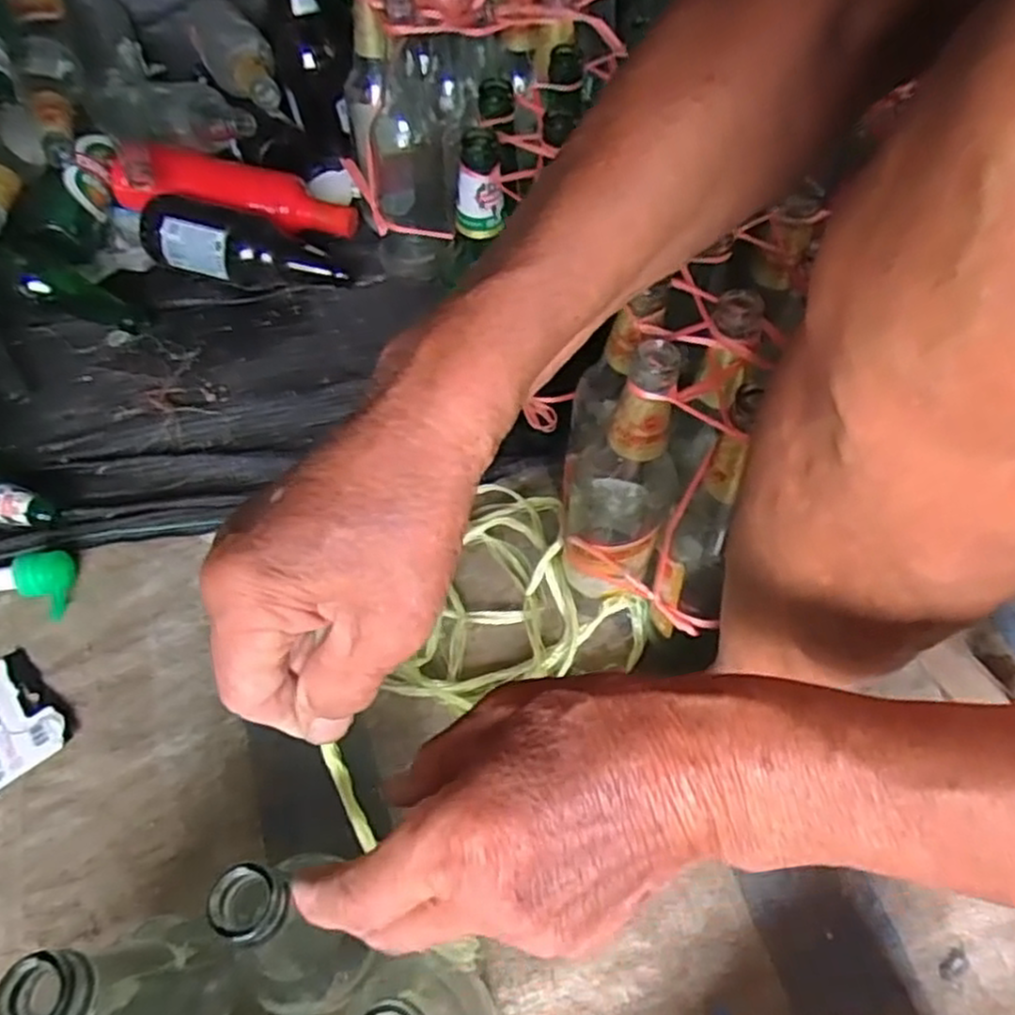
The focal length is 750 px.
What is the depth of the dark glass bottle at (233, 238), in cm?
79.7
